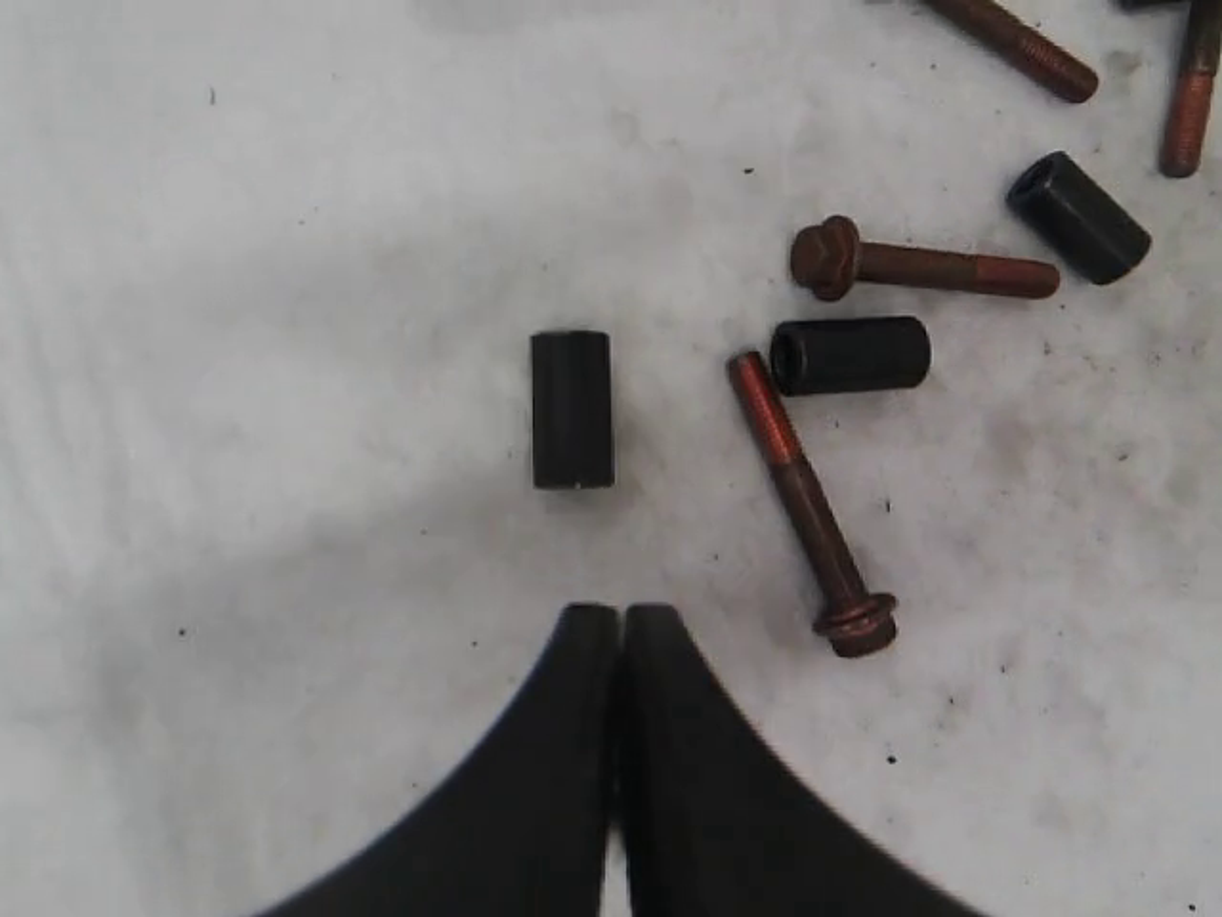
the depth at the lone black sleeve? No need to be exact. approx. 0.20 m
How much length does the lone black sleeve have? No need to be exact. approx. 0.03 m
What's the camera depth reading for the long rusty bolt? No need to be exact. approx. 0.22 m
